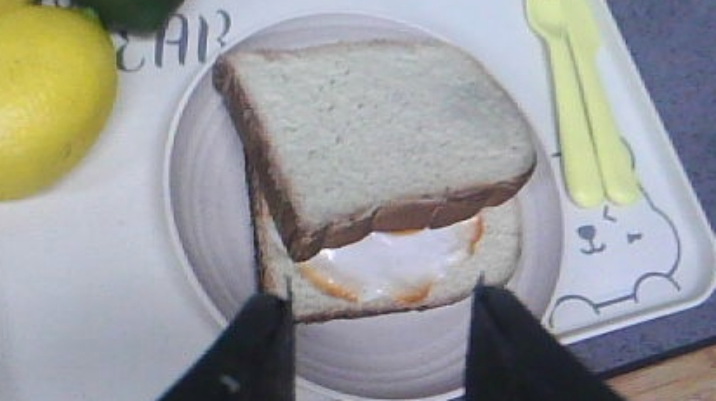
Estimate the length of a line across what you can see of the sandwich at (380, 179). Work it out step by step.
Real span ≈ 13.3 cm
Edges: (366, 41), (395, 311)
Apparent span = sqrt((395 - 366)^2 + (311 - 41)^2) = 272 px
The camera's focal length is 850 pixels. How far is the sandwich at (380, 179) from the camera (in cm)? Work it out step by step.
Distance = focal length * real span / apparent span = 850 * 13.3 / 272 = 41.6 cm
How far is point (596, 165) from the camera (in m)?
0.472
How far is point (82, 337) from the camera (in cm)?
34.7
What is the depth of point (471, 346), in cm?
11.5
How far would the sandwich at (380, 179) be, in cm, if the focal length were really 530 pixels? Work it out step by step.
Distance = focal length * real span / apparent span = 530 * 13.3 / 272 = 25.9 cm
